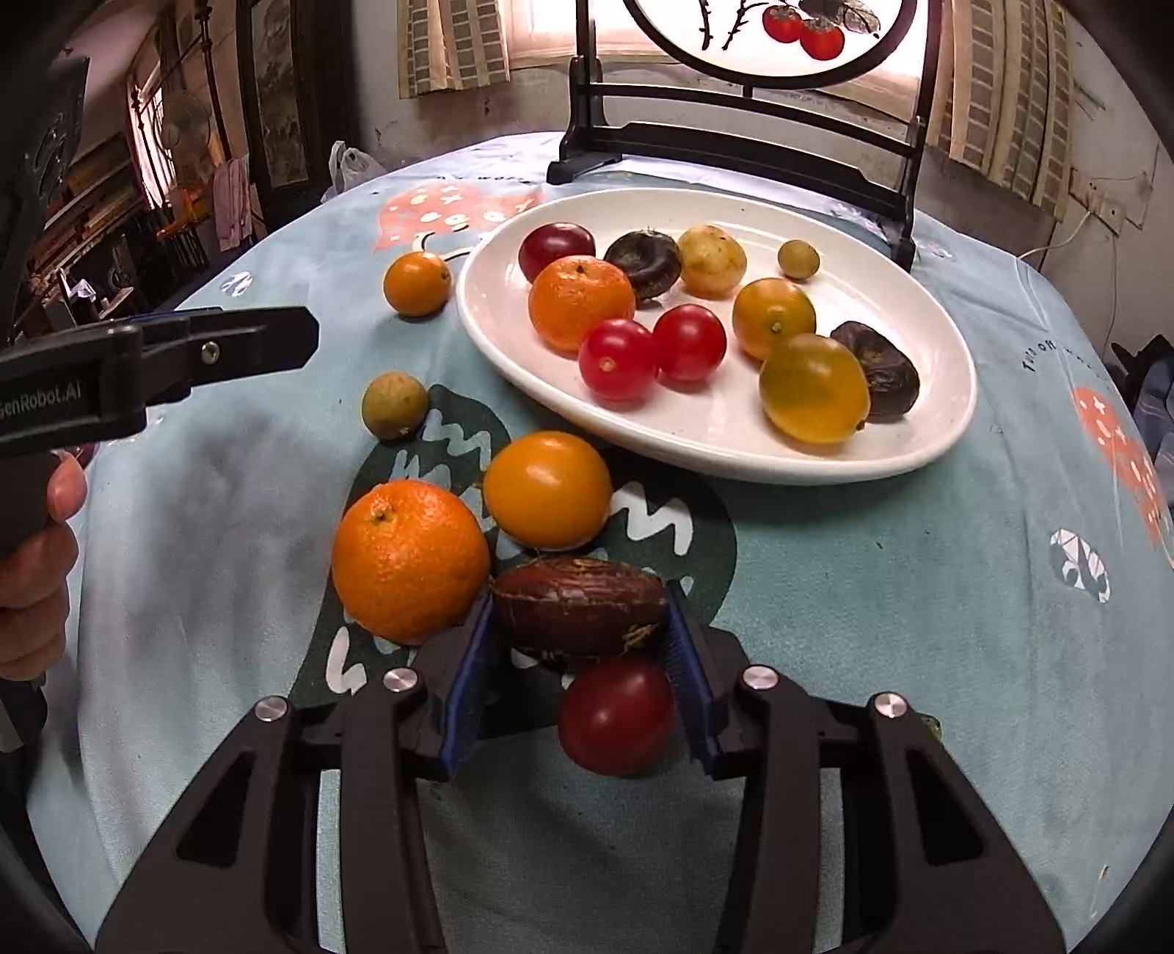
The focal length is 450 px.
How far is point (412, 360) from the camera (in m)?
0.20
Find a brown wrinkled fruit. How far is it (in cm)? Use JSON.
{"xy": [580, 606], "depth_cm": 9.1}
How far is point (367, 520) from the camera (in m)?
0.11
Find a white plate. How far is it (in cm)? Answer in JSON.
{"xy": [945, 410], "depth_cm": 13.9}
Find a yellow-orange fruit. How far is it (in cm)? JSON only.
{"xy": [545, 489], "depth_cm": 12.1}
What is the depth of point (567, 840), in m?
0.09
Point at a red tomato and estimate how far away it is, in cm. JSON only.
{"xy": [616, 716], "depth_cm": 8.8}
